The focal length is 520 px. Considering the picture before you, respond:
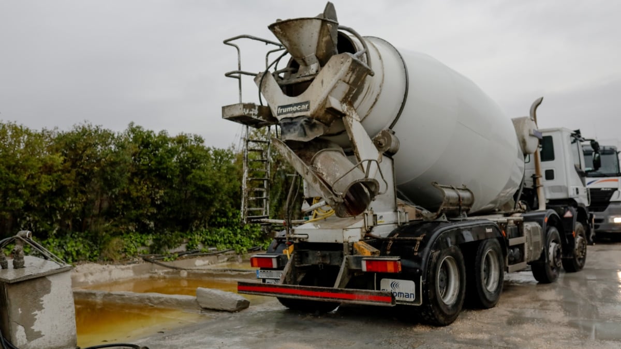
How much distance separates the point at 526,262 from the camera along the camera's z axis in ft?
27.1

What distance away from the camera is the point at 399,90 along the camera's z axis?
6125 millimetres

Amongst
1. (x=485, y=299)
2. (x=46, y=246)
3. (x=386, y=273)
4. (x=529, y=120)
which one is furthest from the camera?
(x=46, y=246)

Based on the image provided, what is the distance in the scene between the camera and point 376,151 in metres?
5.94

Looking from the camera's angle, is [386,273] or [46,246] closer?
[386,273]

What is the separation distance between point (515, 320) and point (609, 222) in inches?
452

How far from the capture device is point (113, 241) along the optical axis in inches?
505

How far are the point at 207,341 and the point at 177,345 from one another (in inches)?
12.2

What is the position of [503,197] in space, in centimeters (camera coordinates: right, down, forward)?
(326, 38, 868)

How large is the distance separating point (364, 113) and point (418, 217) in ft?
5.72

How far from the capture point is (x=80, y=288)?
10477 millimetres

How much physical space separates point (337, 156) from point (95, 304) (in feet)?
17.6

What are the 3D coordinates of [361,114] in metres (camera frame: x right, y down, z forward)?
(0.59, -0.69, 5.90)

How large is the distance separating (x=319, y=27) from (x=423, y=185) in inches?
101

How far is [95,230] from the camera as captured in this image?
13031 mm

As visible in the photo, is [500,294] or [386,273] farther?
[500,294]

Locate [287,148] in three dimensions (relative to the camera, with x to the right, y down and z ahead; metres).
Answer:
(-0.26, -0.30, 5.93)

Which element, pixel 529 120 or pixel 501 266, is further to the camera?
pixel 529 120

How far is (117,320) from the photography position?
24.2 ft

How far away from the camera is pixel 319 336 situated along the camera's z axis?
5691 millimetres

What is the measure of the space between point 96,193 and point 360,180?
9.48 metres

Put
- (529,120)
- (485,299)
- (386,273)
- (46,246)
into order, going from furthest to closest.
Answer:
(46,246) > (529,120) > (485,299) > (386,273)

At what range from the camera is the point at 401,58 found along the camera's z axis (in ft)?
20.9
